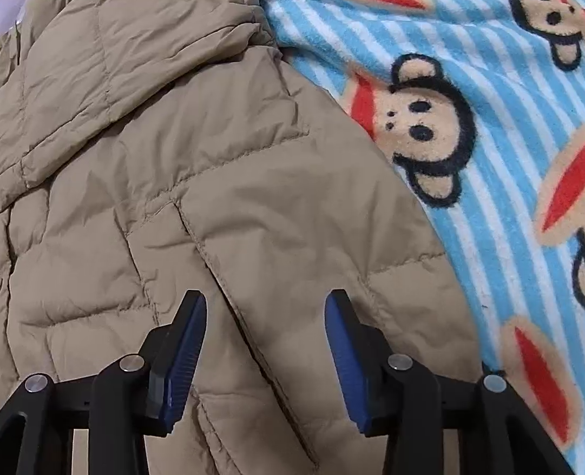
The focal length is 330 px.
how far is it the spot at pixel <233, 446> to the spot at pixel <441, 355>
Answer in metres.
0.099
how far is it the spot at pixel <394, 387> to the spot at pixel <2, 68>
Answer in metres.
0.450
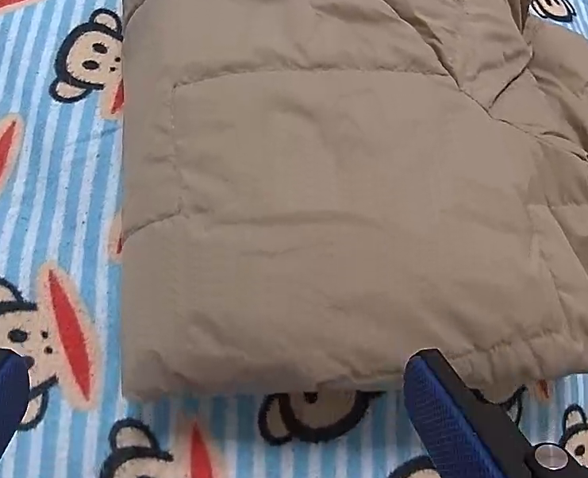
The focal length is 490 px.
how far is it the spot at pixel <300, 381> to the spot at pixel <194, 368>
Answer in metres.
0.039
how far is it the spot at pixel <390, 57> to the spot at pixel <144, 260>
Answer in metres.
0.142
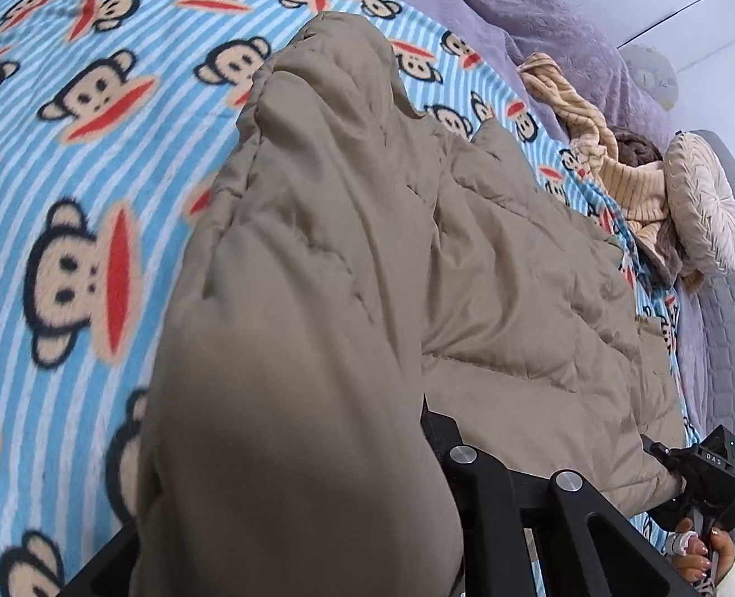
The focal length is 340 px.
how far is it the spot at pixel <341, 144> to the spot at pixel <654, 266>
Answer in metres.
0.734
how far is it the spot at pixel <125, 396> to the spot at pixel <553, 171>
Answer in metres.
0.586
